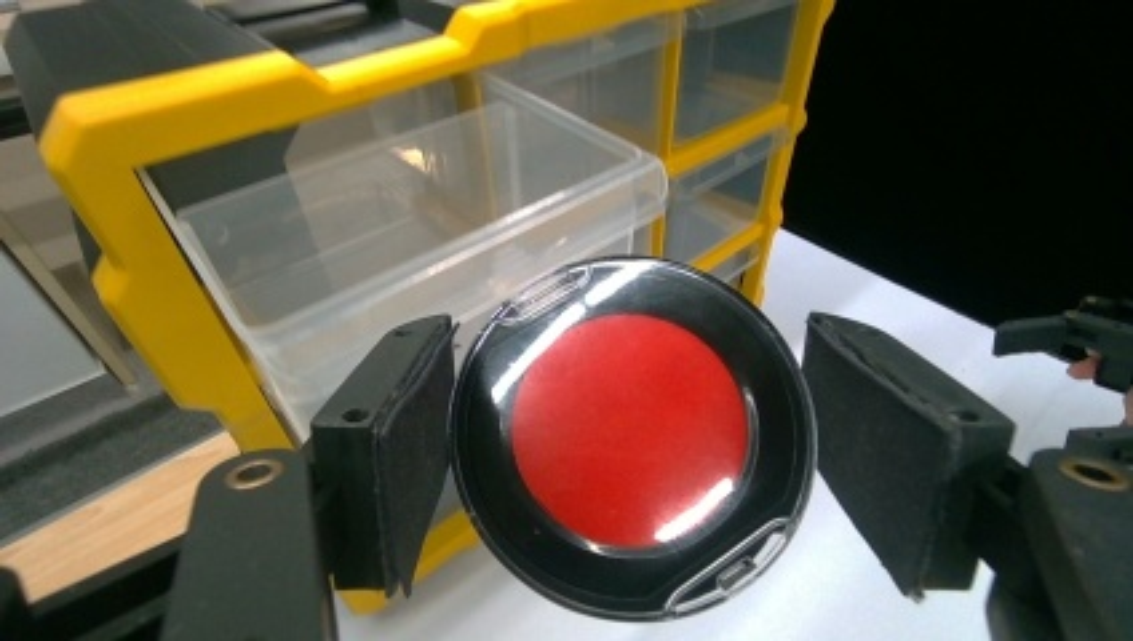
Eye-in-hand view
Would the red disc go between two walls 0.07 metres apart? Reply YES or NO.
YES
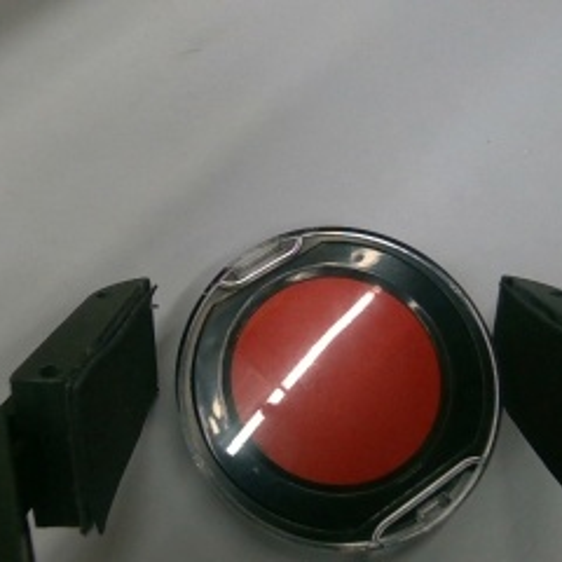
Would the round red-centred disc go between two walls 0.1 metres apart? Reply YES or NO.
YES
